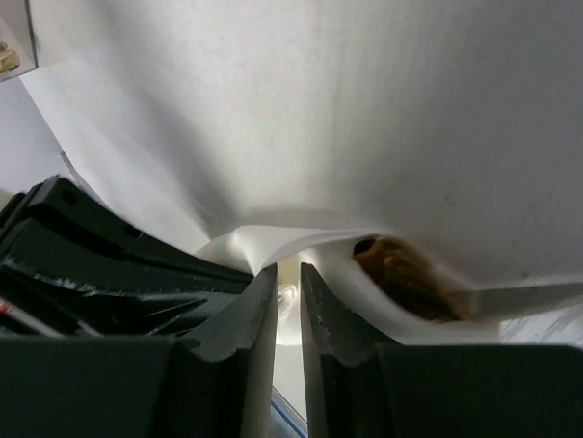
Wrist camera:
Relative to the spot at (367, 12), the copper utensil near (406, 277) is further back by 3.2 cm.
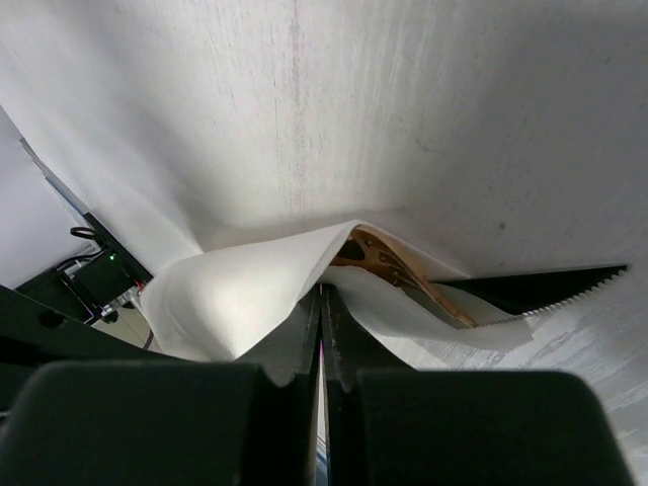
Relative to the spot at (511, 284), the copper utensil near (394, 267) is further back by 2.6 cm.
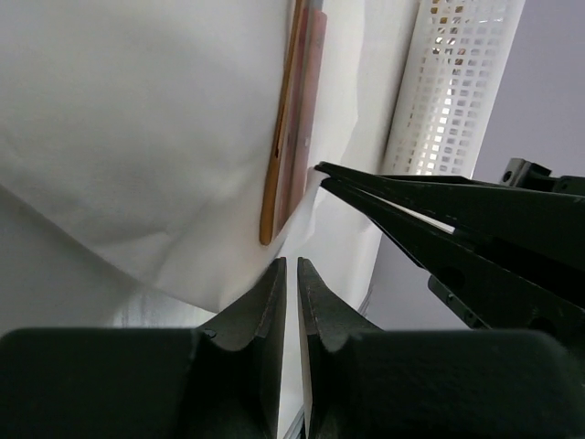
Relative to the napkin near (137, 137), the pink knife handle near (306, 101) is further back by 9.0 cm.
